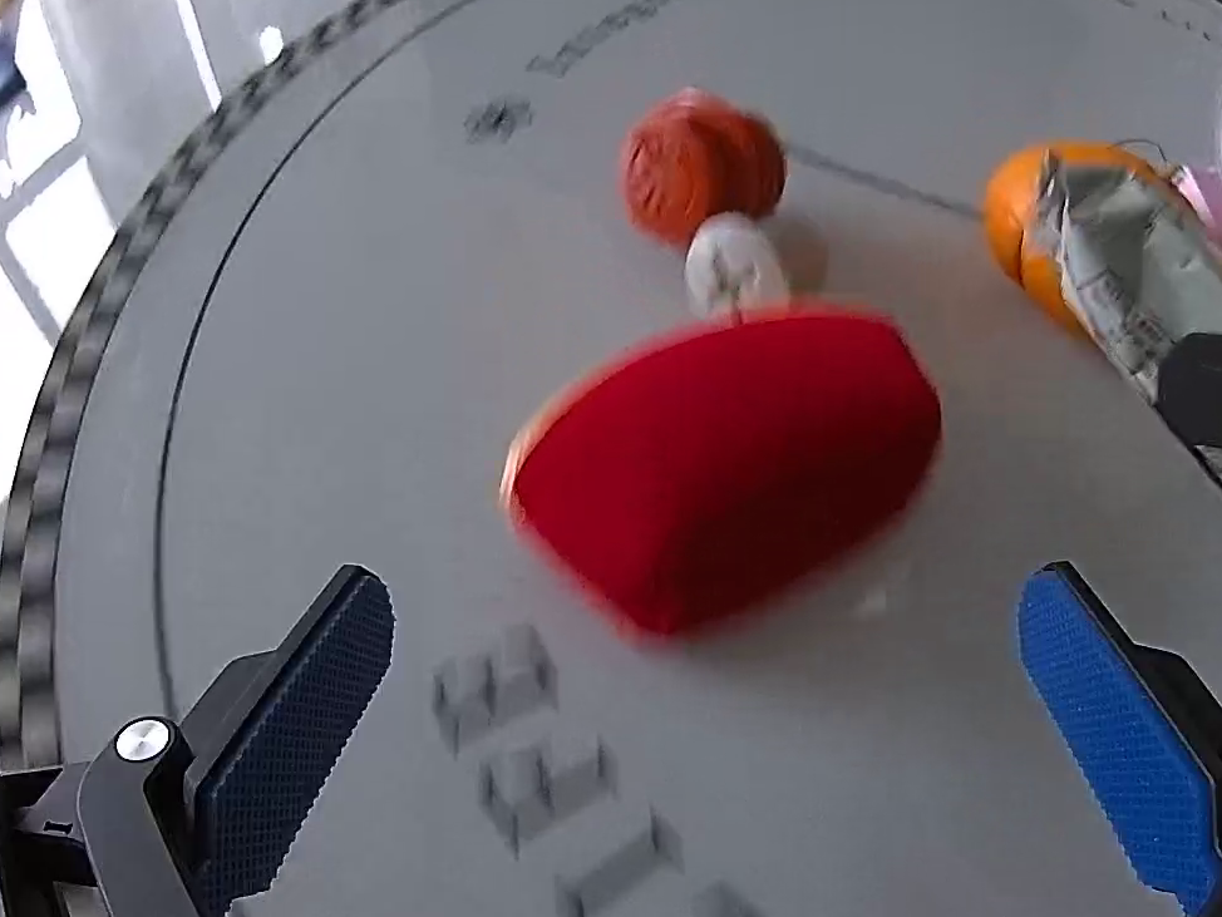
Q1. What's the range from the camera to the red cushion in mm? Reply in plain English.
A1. I'd estimate 133 mm.

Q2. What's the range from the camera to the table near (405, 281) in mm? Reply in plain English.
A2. I'd estimate 196 mm.

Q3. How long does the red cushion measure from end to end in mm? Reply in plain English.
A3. 79 mm end to end.

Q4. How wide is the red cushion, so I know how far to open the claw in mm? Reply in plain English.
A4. Around 54 mm, I'd say.

